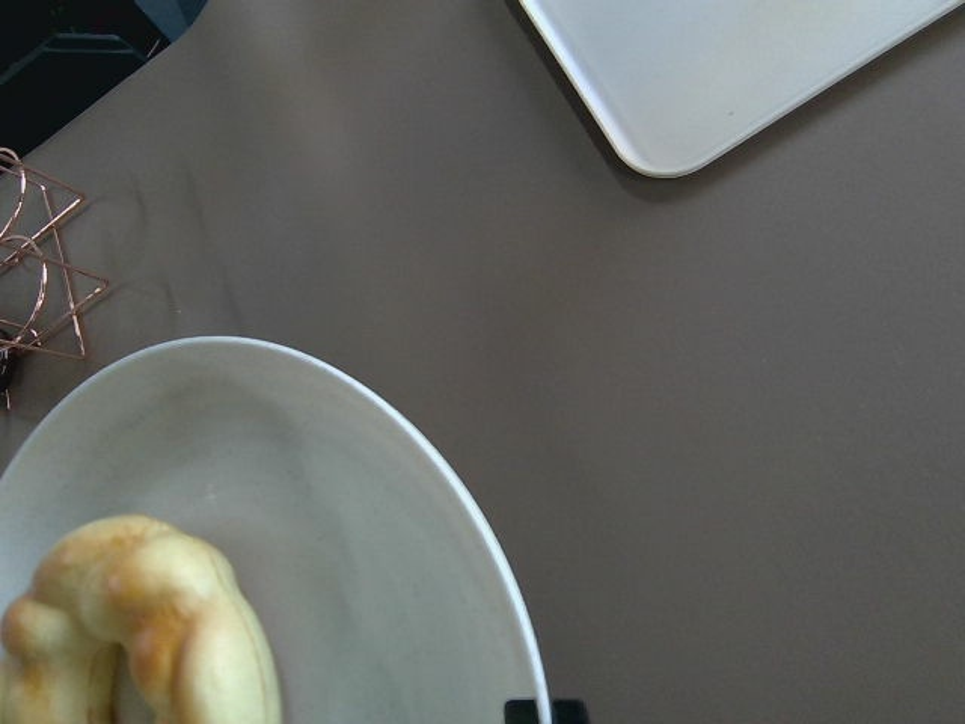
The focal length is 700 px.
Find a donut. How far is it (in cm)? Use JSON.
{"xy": [136, 589], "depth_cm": 18.1}
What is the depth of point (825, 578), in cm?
32.6
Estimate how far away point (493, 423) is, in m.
0.401
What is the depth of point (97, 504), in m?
0.208
